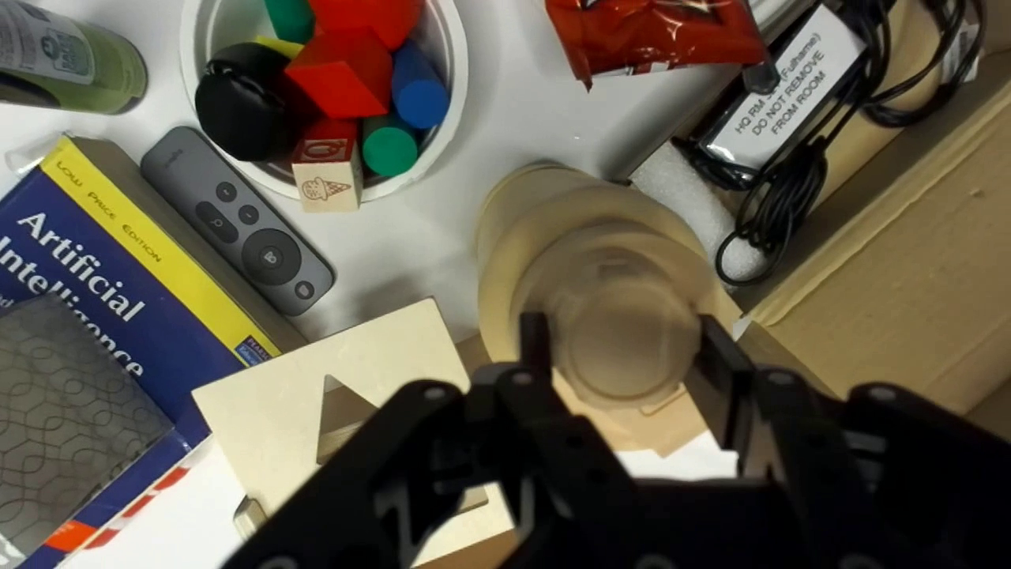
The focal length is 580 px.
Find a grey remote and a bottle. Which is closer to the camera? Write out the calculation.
Grey remote: at (184, 167), depth: about 37.6 cm
Bottle: at (72, 65), depth: about 30.0 cm
Depths: 30.0 < 37.6
Answer: bottle
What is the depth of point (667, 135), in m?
0.371
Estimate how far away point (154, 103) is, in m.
0.373
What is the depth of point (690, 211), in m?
0.399
